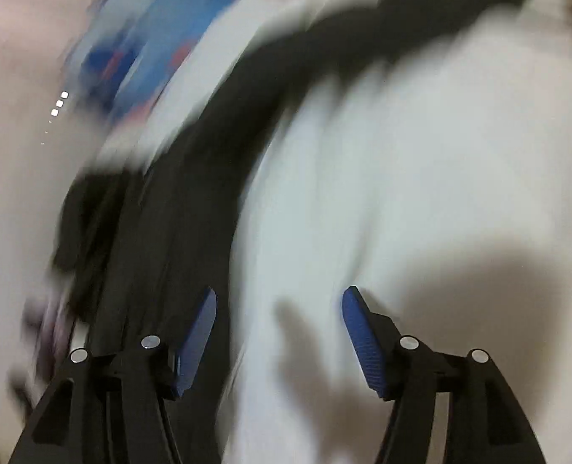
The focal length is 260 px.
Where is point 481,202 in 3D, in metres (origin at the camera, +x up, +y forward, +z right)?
(0.013, 0.097, 0.091)

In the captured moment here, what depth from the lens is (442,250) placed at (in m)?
0.110

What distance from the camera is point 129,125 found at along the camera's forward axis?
3.388 ft

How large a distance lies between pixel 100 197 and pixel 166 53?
2.150 ft

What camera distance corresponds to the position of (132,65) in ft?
2.697

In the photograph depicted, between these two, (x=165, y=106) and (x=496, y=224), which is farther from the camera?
(x=165, y=106)

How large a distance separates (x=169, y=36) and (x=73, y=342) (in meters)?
1.217

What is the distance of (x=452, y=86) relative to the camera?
4.54 inches

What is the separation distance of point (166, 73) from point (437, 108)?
1.157 m

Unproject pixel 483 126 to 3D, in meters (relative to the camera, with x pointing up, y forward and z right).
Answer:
(0.053, 0.097, 0.101)

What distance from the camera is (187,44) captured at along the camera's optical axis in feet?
2.698

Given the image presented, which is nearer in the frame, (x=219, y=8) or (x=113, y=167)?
(x=219, y=8)

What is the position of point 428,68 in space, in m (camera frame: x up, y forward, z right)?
(0.109, 0.131, 0.096)

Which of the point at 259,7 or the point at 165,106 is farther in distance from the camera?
the point at 165,106

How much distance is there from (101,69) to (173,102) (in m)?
0.565

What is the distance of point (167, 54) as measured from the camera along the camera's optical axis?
83.4 centimetres

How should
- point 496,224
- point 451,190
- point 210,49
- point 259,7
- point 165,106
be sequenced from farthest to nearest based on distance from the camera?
point 165,106, point 210,49, point 259,7, point 451,190, point 496,224

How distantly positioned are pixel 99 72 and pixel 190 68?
0.553 m

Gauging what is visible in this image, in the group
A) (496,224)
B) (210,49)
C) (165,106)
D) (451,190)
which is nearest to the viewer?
(496,224)

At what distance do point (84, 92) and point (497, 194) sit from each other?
4.987 ft

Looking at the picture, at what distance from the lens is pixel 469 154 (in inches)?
4.12

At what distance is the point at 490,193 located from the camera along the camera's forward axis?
92 mm

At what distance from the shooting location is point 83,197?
72.7cm
